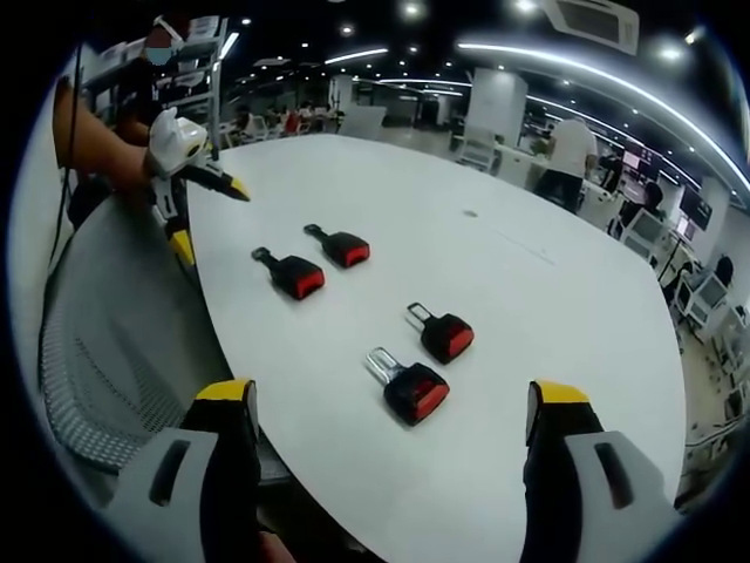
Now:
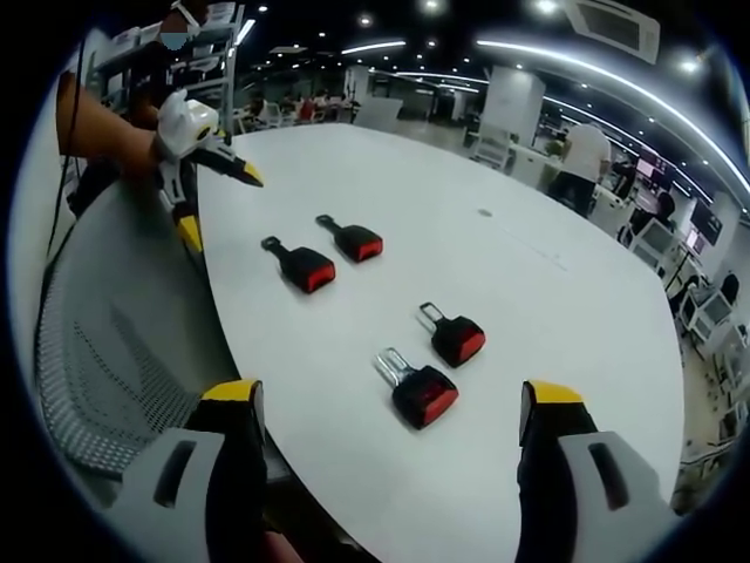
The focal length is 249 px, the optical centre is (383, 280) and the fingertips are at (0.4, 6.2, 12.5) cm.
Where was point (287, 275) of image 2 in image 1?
[278, 283]
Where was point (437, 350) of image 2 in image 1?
[426, 347]
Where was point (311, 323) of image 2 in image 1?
[302, 328]
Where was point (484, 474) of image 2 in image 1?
[482, 468]
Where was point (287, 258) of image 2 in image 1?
[277, 267]
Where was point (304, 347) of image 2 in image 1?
[296, 352]
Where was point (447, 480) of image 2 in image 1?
[443, 474]
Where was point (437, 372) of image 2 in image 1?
[427, 369]
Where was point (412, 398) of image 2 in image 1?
[403, 395]
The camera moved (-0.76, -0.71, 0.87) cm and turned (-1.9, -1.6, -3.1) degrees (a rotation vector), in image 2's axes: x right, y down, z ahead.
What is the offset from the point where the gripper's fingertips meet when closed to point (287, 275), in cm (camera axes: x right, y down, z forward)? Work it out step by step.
Match in image 1: (278, 283)
Lens distortion: small
Corrected for the turn = (278, 283) rotated by (1.9, 1.6, 3.1) degrees = (286, 269)
Parallax in y = 269 − 275 = -6 px, too small to triangulate
Depth by eye ≈ 32.3 cm
Right of the camera ≈ -13.0 cm
Down from the camera ≈ -0.8 cm
From the fingertips = (right, down, depth) − fingertips = (-13.0, -0.8, 32.3) − (0.4, 6.2, 12.5) = (-13.4, -7.0, 19.8) cm
Is that point where the fingertips would close? no
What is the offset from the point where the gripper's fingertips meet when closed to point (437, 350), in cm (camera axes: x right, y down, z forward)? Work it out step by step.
Match in image 1: (426, 347)
Lens distortion: small
Corrected for the turn = (426, 347) rotated by (1.9, 1.6, 3.1) degrees = (429, 341)
Parallax in y = 341 − 350 = -9 px, too small to triangulate
Depth by eye ≈ 27.0 cm
Right of the camera ≈ 6.2 cm
Down from the camera ≈ 7.9 cm
From the fingertips = (right, down, depth) − fingertips = (6.2, 7.9, 27.0) − (0.4, 6.2, 12.5) = (5.8, 1.7, 14.5) cm
Is that point where the fingertips would close? no
